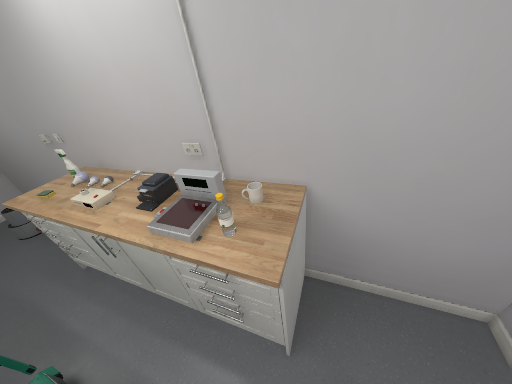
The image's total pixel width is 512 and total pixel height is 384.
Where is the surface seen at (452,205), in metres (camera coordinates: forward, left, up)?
(0.891, -0.927, -0.064)

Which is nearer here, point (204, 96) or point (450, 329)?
point (204, 96)

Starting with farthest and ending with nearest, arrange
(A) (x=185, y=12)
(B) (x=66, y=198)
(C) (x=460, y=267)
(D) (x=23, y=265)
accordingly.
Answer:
(D) (x=23, y=265), (B) (x=66, y=198), (C) (x=460, y=267), (A) (x=185, y=12)

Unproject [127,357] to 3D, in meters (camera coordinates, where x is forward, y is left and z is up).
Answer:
(1.299, 0.883, -1.137)

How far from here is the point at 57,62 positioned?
1260 mm

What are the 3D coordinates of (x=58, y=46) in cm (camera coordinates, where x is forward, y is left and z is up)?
(118.2, 123.5, 91.0)

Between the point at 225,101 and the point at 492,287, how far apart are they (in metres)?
1.801

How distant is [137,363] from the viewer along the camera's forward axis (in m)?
1.264

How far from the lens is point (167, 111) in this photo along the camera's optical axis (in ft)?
3.831

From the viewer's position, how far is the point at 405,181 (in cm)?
90.5

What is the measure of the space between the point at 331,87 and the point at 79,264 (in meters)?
2.698

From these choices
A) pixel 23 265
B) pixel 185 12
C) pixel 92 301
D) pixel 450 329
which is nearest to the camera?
pixel 185 12

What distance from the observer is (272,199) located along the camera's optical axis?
3.429 feet

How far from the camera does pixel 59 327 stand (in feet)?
5.010

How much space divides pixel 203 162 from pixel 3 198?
158.38 inches

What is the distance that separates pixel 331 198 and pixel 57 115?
7.465ft

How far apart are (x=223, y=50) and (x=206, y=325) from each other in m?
1.732

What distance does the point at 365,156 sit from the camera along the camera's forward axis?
0.905 m

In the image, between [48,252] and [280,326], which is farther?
[48,252]

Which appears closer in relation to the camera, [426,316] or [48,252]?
[426,316]

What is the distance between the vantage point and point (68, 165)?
5.141 ft

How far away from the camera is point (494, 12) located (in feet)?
1.812

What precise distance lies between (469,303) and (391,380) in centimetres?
69.1
